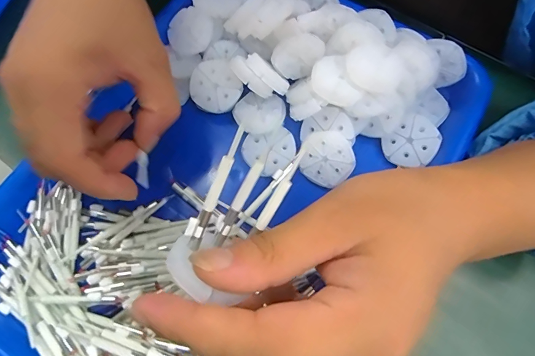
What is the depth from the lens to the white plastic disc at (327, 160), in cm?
25.6
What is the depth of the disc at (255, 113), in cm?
27.5
